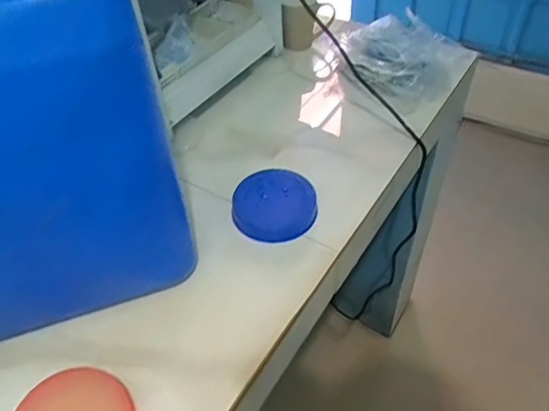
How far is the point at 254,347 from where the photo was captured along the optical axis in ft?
1.944

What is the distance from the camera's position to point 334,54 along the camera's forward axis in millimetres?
1021

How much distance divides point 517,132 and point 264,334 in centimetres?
192.0

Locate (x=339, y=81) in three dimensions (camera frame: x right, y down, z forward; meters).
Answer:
(0.130, -0.247, 0.985)

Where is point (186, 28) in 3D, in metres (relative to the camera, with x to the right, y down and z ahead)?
(-0.157, -0.316, 0.882)

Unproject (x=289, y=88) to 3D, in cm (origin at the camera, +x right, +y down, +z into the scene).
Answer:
(3.0, -23.8, 100.5)

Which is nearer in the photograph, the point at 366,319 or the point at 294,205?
the point at 294,205

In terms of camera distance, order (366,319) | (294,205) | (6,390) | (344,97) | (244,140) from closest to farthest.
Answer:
(6,390)
(294,205)
(244,140)
(344,97)
(366,319)

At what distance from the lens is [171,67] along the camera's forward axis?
82.5cm

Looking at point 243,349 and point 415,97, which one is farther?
point 415,97

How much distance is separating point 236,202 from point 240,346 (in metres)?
0.214

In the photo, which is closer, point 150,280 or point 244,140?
point 150,280

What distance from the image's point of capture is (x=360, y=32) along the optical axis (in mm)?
950

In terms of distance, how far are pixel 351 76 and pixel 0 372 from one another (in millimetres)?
751

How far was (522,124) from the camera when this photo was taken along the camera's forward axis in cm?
206.3

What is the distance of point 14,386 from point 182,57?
581 millimetres

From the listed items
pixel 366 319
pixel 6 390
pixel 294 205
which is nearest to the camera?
pixel 6 390

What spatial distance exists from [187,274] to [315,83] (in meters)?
0.611

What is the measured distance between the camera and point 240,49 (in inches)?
37.05

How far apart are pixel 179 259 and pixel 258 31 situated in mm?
507

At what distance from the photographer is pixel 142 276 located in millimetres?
593

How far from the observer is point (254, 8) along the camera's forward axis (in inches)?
37.48

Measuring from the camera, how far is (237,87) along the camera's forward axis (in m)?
1.022
